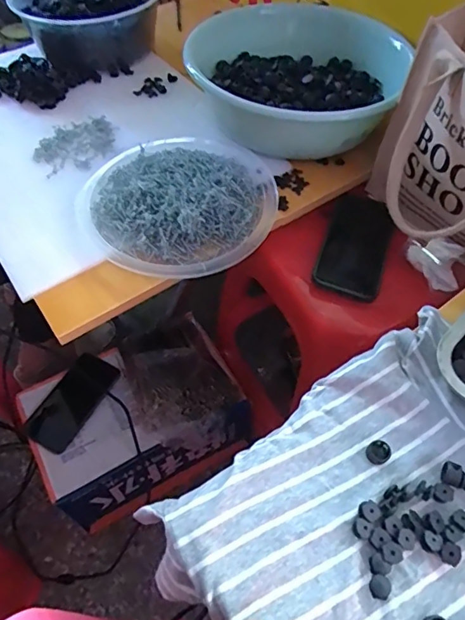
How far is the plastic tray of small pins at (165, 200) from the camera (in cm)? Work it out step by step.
Edge pixels: (76, 209), (277, 209)
Actual span: about 24.6 cm
Span in pixels = 277 - 76 = 201 px
Focal length: about 470 px
Depth = focal length * actual span / span in pixels = 470 * 24.6 / 201 = 57.5 cm
